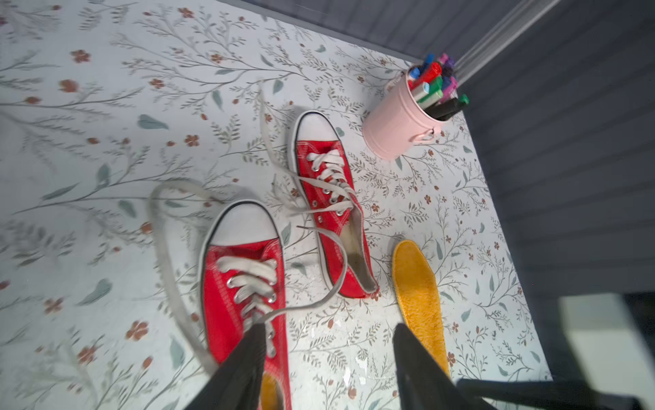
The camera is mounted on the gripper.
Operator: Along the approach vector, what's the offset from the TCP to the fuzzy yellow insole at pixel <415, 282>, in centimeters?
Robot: Roughly 20.5 cm.
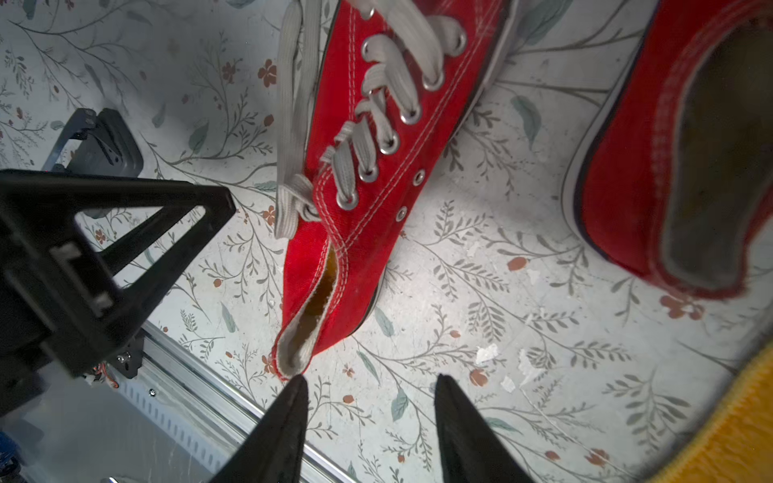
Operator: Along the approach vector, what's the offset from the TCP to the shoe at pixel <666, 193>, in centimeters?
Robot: Roughly 2.0 cm.
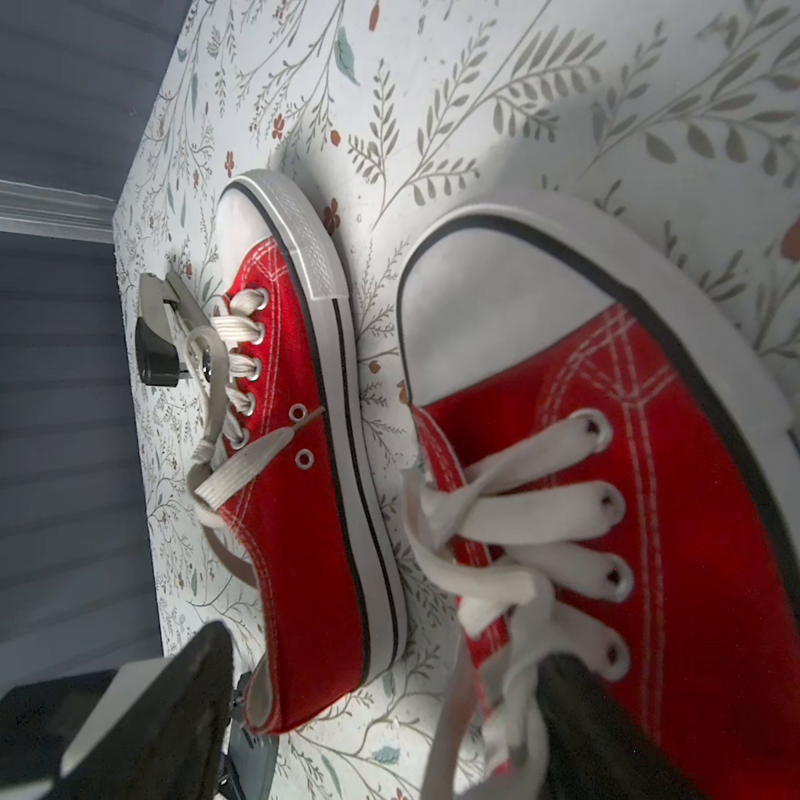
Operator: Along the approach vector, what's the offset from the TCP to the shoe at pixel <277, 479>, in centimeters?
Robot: Roughly 9.2 cm.
